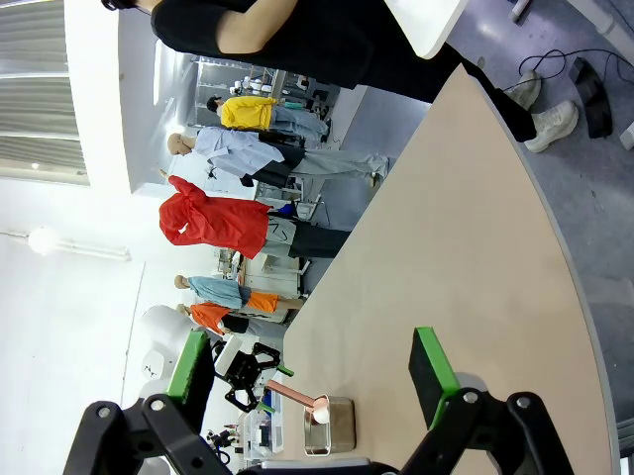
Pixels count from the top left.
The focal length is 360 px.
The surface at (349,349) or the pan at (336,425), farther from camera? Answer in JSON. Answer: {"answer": "surface at (349,349)"}
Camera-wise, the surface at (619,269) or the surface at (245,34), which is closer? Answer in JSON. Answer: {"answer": "surface at (245,34)"}
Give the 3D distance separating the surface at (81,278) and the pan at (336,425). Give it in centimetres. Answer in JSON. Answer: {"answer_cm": 561.9}
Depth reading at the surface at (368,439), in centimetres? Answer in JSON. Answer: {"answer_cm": 57.5}
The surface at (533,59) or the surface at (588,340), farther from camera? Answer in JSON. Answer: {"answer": "surface at (533,59)"}
